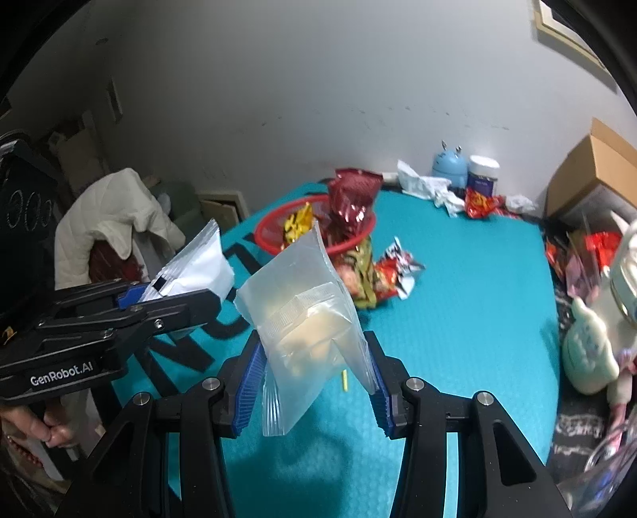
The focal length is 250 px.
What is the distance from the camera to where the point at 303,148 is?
0.68 metres

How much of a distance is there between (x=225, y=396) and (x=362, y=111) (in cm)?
63.7

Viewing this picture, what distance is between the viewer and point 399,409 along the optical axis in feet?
0.22

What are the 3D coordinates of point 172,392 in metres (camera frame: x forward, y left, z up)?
(0.227, 0.164, -0.140)

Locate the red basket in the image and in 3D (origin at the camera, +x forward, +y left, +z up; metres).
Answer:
(275,235), at (0.400, 0.063, 0.060)

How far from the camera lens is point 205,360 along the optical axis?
26.1cm

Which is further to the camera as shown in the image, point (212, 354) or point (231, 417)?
point (212, 354)

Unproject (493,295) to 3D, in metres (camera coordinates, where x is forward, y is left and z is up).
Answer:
(0.252, -0.231, -0.029)

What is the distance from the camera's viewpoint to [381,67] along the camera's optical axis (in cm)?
40.2

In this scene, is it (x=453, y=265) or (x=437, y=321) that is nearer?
(x=437, y=321)

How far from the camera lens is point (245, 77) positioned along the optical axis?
587 mm

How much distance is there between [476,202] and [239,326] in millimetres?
460

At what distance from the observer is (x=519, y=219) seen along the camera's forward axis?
1.178 feet

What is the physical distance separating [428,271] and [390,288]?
86 mm

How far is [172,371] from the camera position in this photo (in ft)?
0.82

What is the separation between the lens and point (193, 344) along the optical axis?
281 mm

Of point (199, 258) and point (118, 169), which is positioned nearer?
point (199, 258)

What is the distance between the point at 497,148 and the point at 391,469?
595 millimetres
